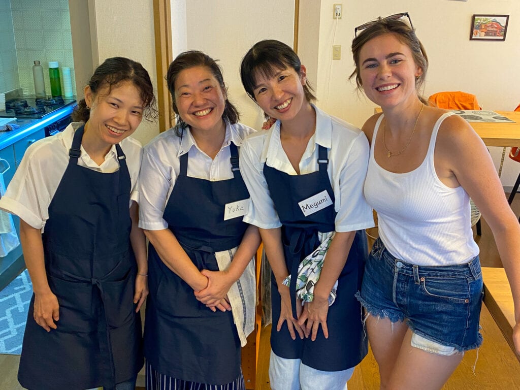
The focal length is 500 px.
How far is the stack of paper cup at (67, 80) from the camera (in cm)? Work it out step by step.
Edges: (66, 66), (68, 98)
Actual span ≈ 25.4 cm
Apparent span = √((68 - 66)² + (98 - 66)²) = 32 px
Depth = focal length · actual span / apparent span = 500 · 25.4 / 32 = 396.9 cm
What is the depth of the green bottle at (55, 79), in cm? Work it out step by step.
Edges: (53, 61), (57, 97)
Actual span ≈ 28.2 cm
Apparent span = √((57 - 53)² + (97 - 61)²) = 36 px
Depth = focal length · actual span / apparent span = 500 · 28.2 / 36 = 391.7 cm
